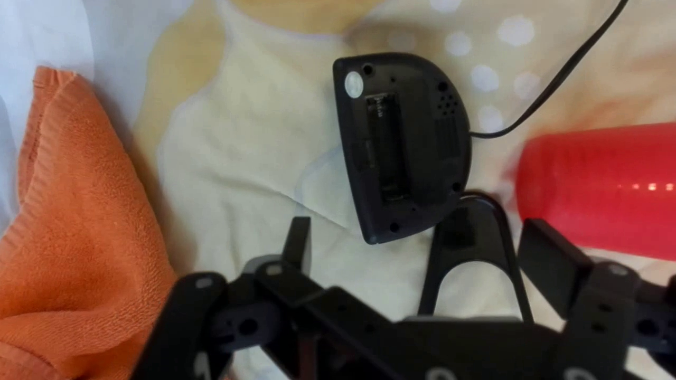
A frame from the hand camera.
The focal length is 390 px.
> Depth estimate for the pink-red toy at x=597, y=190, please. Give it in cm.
18.3 cm
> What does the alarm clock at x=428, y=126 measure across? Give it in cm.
6.9 cm
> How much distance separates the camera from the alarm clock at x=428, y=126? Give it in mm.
205 mm
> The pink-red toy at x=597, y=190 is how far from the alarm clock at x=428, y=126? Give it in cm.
8.5 cm
